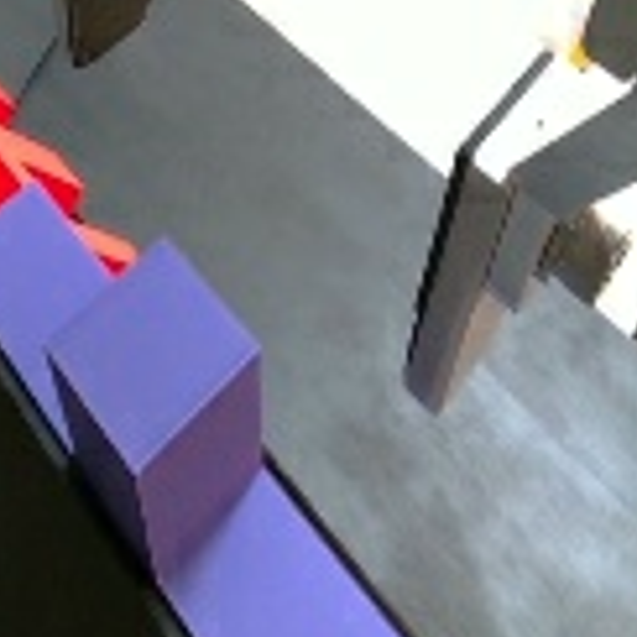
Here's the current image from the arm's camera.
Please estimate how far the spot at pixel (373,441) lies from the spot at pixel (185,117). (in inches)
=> about 8.5 inches
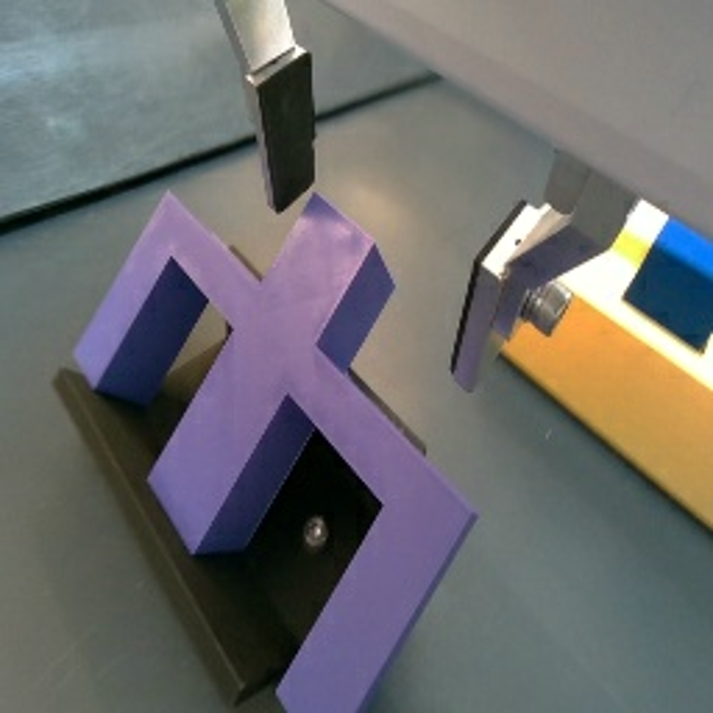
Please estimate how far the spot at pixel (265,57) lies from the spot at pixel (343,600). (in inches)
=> about 5.0 inches
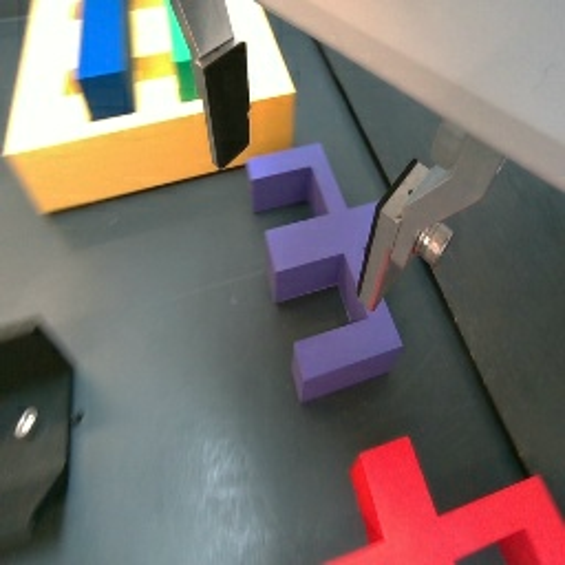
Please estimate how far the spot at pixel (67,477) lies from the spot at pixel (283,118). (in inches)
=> about 10.3 inches
